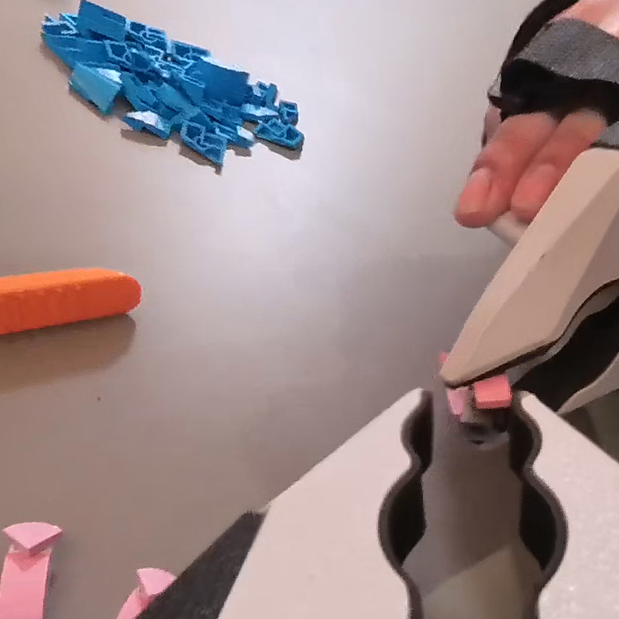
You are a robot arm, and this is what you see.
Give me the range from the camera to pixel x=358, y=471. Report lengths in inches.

~4.0 in.

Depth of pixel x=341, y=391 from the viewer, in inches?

~8.1 in.

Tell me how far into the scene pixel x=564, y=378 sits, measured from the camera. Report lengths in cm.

~14.9 cm.

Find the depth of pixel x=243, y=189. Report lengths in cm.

~27.2 cm.

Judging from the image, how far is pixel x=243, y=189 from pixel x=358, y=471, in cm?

~18.6 cm.

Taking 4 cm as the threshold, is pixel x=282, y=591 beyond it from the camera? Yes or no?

Yes.

